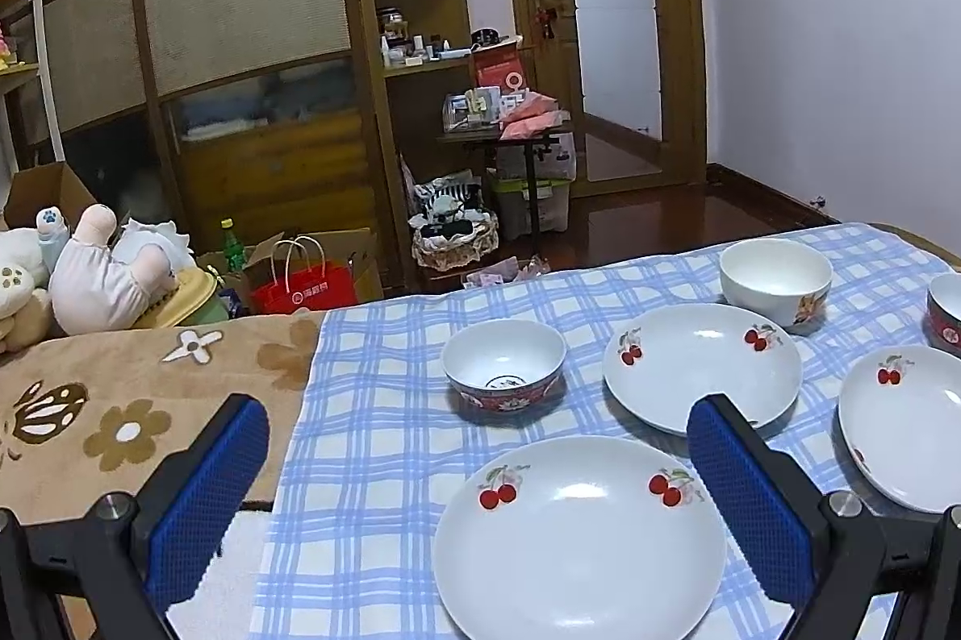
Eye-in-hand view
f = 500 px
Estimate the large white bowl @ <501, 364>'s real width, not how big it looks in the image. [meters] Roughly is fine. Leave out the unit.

0.11

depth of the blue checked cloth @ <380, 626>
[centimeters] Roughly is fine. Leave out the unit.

24

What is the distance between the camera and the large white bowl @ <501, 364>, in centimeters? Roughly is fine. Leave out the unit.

48

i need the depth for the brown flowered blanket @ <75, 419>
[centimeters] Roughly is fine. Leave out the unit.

43

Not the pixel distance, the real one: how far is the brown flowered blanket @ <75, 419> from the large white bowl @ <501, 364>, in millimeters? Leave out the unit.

524

